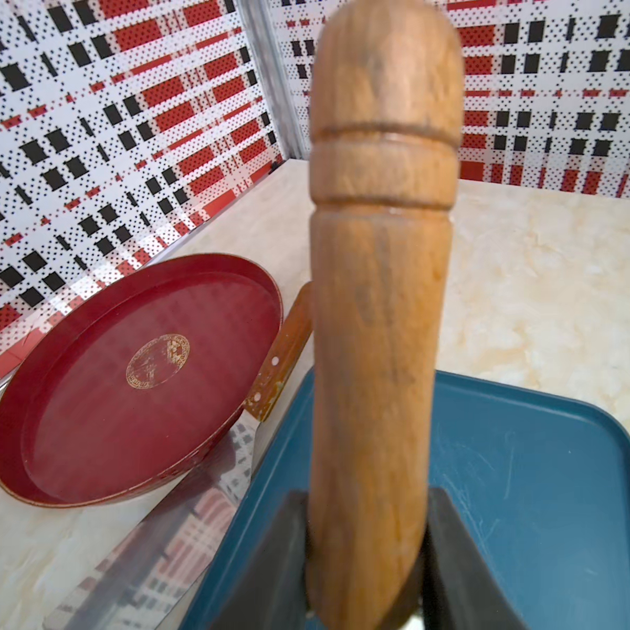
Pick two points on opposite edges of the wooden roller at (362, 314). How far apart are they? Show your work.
Actual size ≈ 2.5 cm
Opposite edges: (313, 314), (441, 315)
Size in the image = √((441 - 313)² + (315 - 314)²) = 128 px
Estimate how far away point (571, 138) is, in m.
0.52
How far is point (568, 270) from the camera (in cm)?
39.4
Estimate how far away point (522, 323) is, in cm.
35.7
